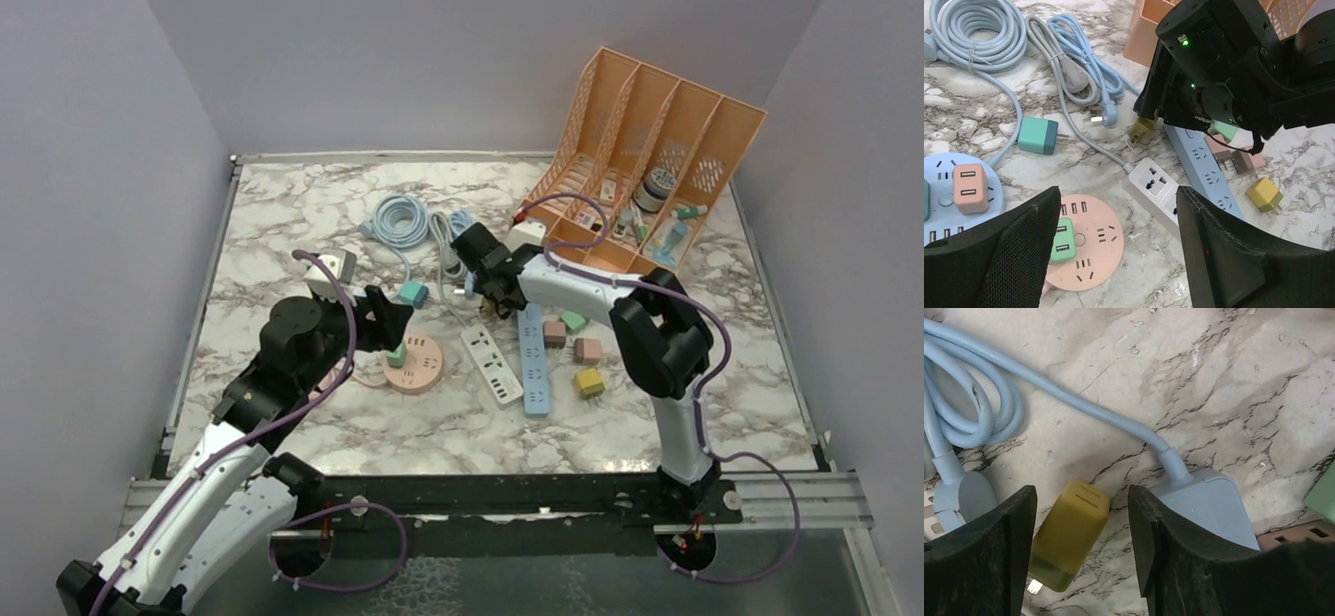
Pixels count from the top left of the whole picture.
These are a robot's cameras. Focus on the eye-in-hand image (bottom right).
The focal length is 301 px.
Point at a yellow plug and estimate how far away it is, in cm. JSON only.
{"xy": [1069, 532], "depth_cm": 13.7}
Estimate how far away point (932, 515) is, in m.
0.187
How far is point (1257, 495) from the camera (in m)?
0.166
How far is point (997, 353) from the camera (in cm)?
15.3
